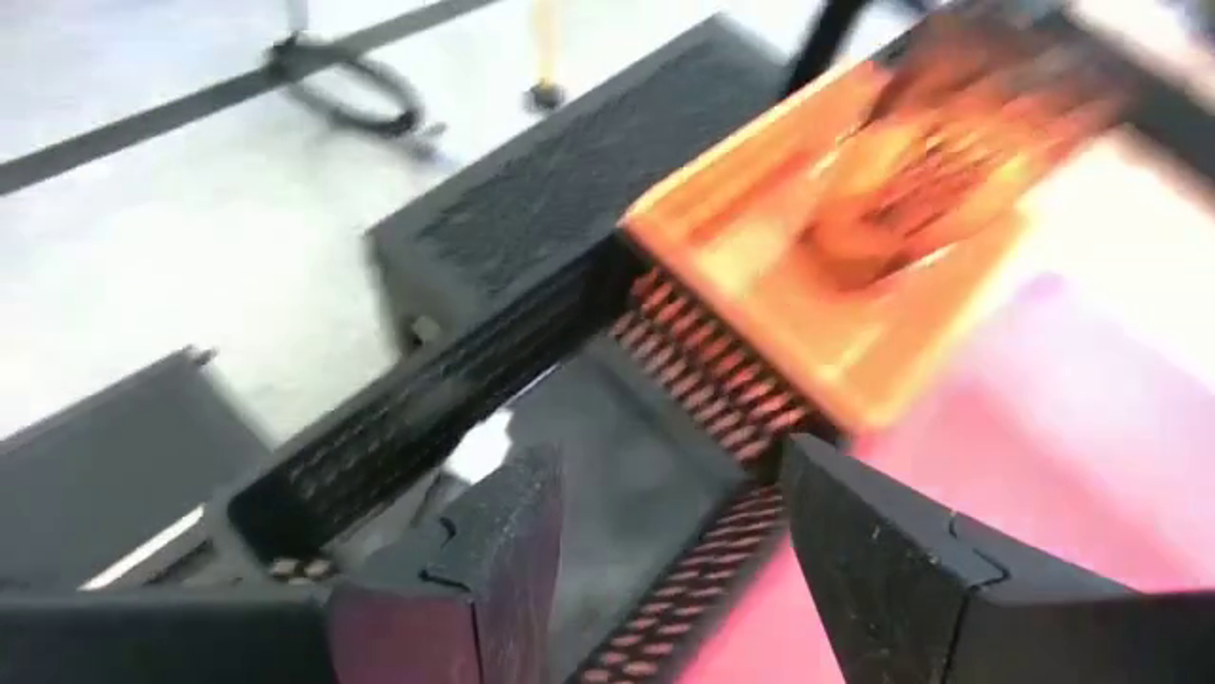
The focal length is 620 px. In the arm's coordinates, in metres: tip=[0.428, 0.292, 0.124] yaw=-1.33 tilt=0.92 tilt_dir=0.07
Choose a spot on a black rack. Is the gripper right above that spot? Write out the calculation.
Black rack: pixel (551, 398)
Spot straight below the gripper: (569, 582)
Error right in the picture ≈ -0.009 m
Error up in the picture ≈ 0.066 m
Picture right, in the arm's axes = (cos(yaw), sin(yaw)) = (cos(-1.33), sin(-1.33)) = (0.238, -0.971)
Picture up, in the arm's axes = (-sin(yaw), cos(yaw)) = (0.971, 0.238)
Move = error right · picture right + error up · picture up = -0.009 · (0.238, -0.971) + 0.066 · (0.971, 0.238) = (0.062, 0.024) m
New position = tip + move = (0.428, 0.292) + (0.062, 0.024) = (0.490, 0.316) m
Length of the move = √(0.062² + 0.024²) = 0.066 m
Lined up (within 0.02 m)? 0.066 ≥ 0.02, so no
